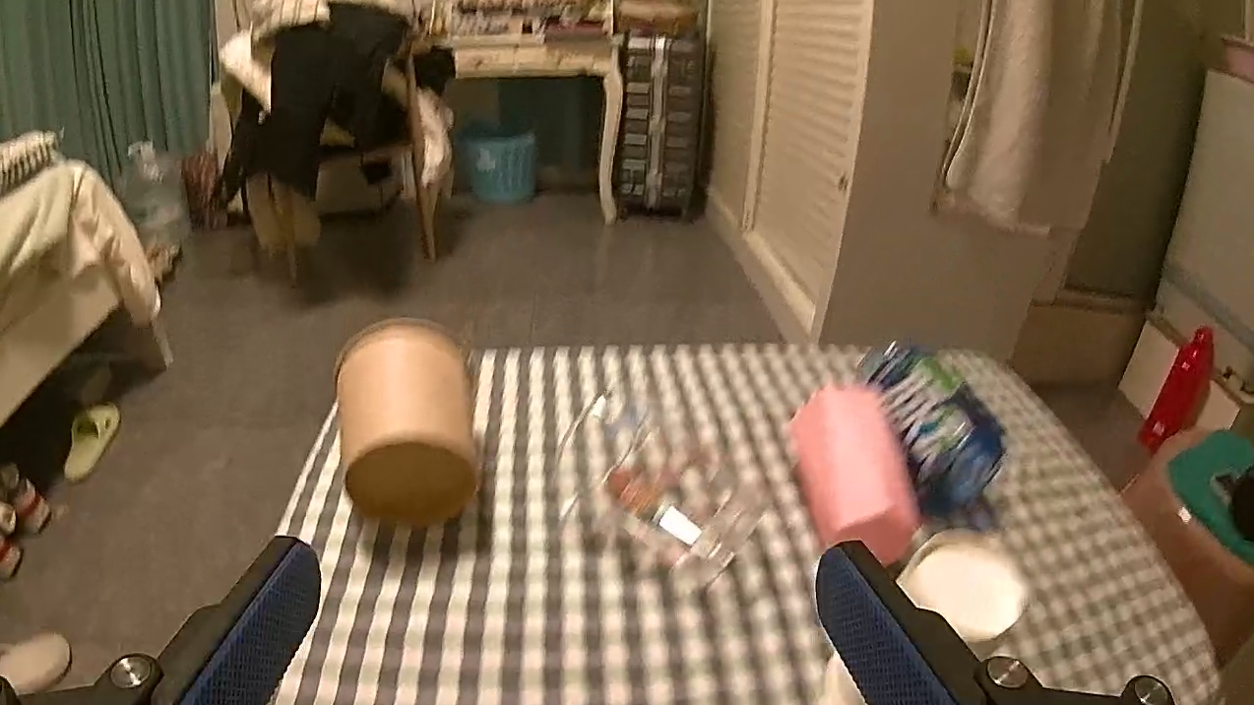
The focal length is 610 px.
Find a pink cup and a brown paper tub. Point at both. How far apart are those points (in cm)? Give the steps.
Pink cup: at (854, 481), depth ≈ 28.0 cm
Brown paper tub: at (406, 428), depth ≈ 28.5 cm
Offset in the image plane ≈ 22.5 cm
Depth offset = 28.5 − 28.0 = 0.5 cm
Total distance = √(offset in the image plane² + depth offset²) = √(22.5² + 0.5²) = 22.5 cm
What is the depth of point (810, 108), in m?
1.34
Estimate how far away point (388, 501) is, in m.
0.30
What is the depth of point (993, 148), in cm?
94.5
